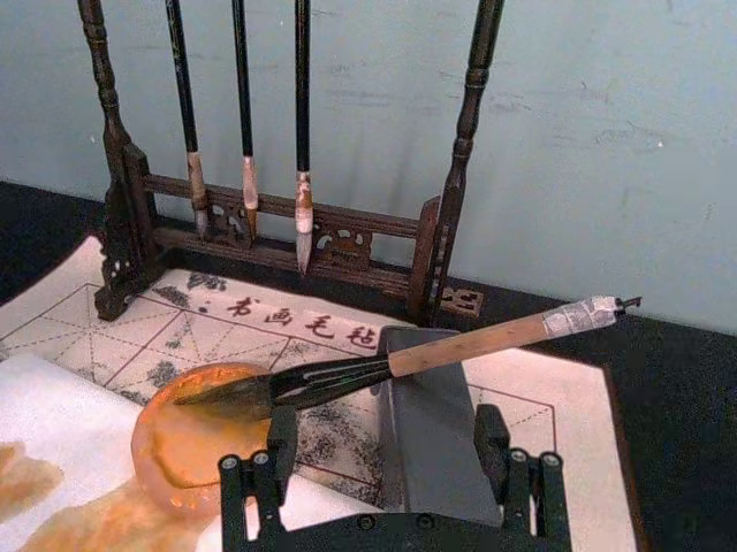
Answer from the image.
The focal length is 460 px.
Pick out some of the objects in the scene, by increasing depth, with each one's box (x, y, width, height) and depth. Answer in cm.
1. gray rectangular block: [379, 327, 123, 200]; 20.4 cm
2. wooden handle paint brush: [176, 297, 464, 123]; 24.4 cm
3. orange paint dish: [131, 363, 140, 153]; 25.7 cm
4. wooden handle paint brush: [295, 0, 18, 276]; 30.8 cm
5. wooden handle paint brush: [233, 0, 25, 239]; 31.6 cm
6. wooden handle paint brush: [166, 0, 42, 239]; 33.0 cm
7. calligraphy felt mat: [0, 238, 635, 312]; 37.5 cm
8. dark wooden brush rack: [78, 0, 425, 325]; 37.6 cm

